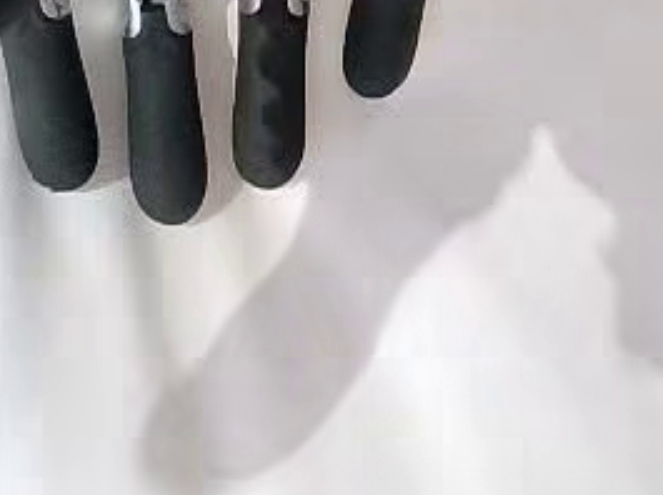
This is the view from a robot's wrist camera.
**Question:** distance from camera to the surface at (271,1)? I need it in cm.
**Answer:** 14.6

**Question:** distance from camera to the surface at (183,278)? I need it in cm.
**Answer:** 17.3

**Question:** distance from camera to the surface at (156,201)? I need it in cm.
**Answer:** 16.4

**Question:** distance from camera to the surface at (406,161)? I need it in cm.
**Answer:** 18.4

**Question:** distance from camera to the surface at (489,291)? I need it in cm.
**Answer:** 18.2

